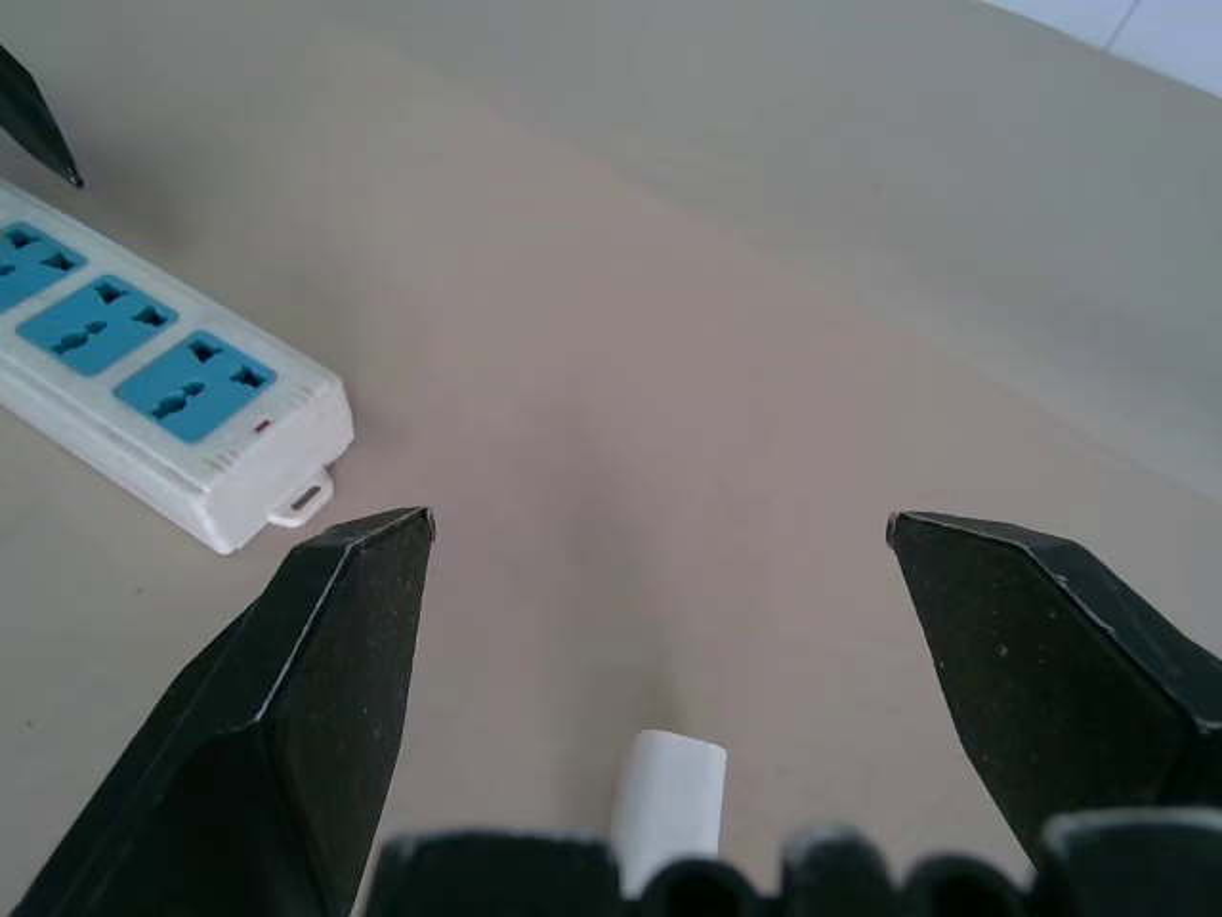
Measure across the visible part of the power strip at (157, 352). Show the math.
True span ≈ 6.3 cm
Edges: (91, 463), (194, 291)
Span in the image = √((194 − 91)² + (463 − 291)²) = 200 px
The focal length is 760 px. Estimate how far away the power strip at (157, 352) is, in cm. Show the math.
Distance from the camera = focal length × true span / span in the image = 760 × 6.3 / 200 = 23.9 cm
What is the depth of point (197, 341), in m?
0.233
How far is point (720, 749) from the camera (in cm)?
19.9
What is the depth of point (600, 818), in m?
0.192
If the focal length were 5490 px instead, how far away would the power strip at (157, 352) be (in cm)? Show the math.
Distance from the camera = focal length × true span / span in the image = 5490 × 6.3 / 200 = 172.9 cm
